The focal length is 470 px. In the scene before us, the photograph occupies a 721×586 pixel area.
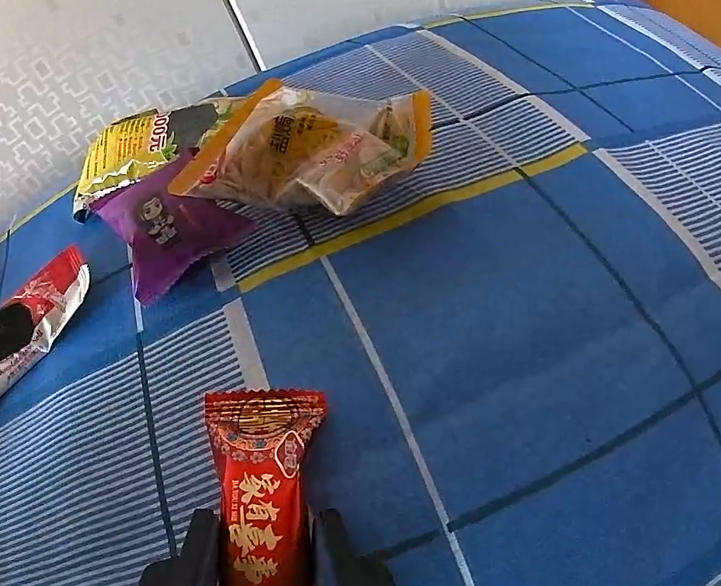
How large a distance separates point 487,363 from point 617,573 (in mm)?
73

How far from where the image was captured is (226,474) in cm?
11.2

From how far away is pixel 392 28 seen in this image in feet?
0.966

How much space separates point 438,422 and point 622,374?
6.2cm

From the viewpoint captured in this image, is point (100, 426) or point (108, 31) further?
point (108, 31)

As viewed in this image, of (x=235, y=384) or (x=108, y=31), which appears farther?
(x=108, y=31)

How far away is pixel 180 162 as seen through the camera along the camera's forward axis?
0.615ft

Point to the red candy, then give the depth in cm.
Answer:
(266,529), 10.2 cm

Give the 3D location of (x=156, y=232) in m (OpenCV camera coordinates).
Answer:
(-0.078, -0.026, 0.172)

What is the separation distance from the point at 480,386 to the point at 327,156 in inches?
3.79

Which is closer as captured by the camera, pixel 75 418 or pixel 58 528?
pixel 58 528

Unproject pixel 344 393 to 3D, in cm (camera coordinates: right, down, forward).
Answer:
(-0.5, 3.1, 14.2)

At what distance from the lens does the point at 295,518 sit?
10.6cm

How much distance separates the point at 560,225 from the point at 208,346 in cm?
14.0

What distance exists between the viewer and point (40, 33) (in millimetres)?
233

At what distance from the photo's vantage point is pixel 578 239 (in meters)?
0.163

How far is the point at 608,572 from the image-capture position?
9.6 cm

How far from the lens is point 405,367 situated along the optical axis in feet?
0.471

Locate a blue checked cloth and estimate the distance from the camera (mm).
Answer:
[543, 338], 142 mm
